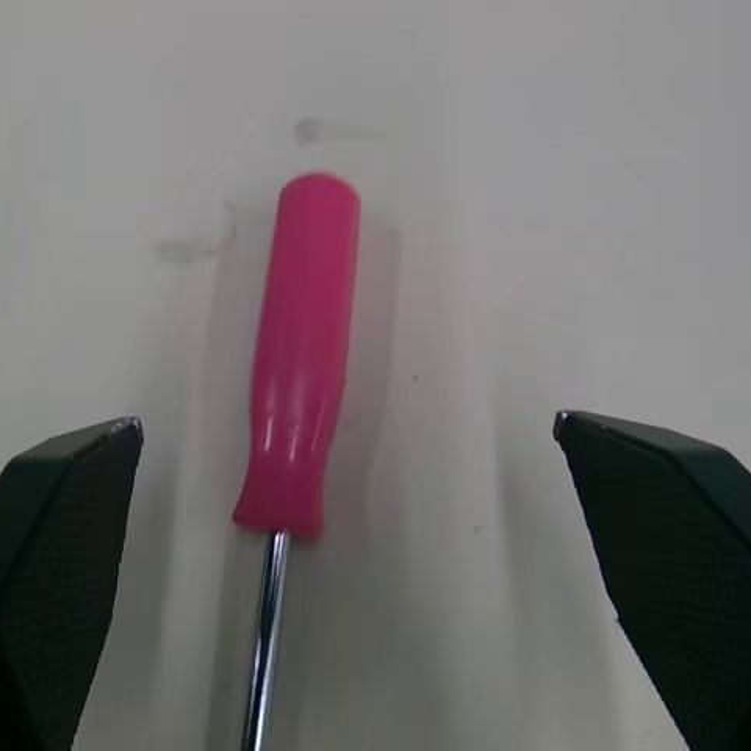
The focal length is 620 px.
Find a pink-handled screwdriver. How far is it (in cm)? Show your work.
Location: (294, 359)
Endpoints: (250, 457), (324, 467)
Span in pixels = sqrt((324 - 250)^2 + (467 - 457)^2) = 75 px
Real span: about 1.5 cm
Depth = focal length * real span / span in pixels = 620 * 1.5 / 75 = 12.4 cm
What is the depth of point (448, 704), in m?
0.111
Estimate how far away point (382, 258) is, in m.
0.151
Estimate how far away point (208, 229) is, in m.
0.162
